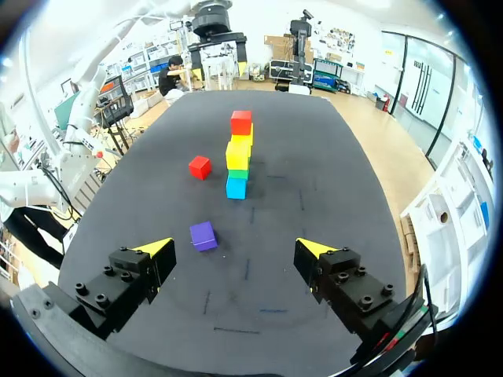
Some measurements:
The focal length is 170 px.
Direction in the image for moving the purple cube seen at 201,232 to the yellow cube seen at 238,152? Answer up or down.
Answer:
up
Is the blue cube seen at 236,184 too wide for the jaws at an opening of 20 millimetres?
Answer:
yes
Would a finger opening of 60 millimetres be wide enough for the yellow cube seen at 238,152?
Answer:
yes
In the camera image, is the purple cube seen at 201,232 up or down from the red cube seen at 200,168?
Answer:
down
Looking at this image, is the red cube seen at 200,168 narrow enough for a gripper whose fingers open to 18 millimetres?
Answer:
no
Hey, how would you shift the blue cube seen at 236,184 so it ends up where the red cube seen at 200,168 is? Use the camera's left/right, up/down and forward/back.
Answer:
left: 68 millimetres, up: 30 millimetres and forward: 29 millimetres
